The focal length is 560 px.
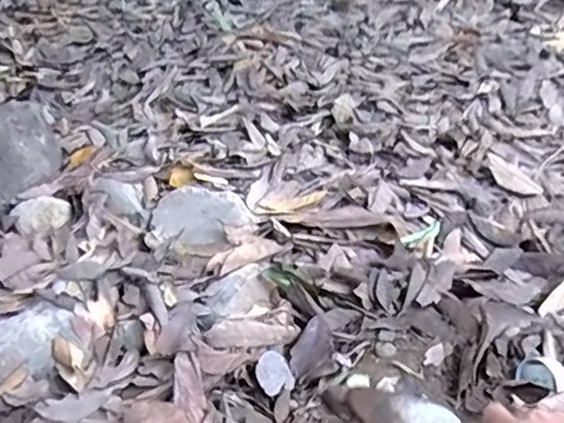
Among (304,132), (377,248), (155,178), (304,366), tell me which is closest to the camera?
(304,366)

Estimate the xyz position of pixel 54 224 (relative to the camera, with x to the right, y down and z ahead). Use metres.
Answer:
(-0.381, 0.022, 0.944)

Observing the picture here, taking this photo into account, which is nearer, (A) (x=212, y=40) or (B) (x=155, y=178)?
(B) (x=155, y=178)

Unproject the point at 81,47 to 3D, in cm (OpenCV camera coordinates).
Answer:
(-51.6, -42.1, 144.4)

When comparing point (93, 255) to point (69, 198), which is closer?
point (93, 255)

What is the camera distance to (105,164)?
3.461 ft

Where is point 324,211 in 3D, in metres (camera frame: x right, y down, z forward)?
(0.068, -0.001, 0.899)

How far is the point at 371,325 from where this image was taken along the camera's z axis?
0.71 meters

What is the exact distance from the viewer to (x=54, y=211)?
947 millimetres

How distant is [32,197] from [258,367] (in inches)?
20.72

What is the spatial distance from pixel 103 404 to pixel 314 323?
275mm

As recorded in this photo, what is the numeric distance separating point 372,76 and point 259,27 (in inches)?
14.20

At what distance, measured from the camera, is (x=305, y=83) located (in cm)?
125.0

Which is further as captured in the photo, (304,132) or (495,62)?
(495,62)

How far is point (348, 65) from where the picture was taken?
1.31m

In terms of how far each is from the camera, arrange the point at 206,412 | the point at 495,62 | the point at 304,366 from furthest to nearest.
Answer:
the point at 495,62 → the point at 304,366 → the point at 206,412

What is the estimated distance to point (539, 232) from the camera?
874 mm

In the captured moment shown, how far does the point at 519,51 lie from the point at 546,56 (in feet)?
0.22

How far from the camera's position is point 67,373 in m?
0.70

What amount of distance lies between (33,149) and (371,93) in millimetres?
685

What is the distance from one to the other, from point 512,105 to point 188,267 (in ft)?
2.51

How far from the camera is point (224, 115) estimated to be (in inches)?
45.60

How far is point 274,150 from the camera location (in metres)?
1.02
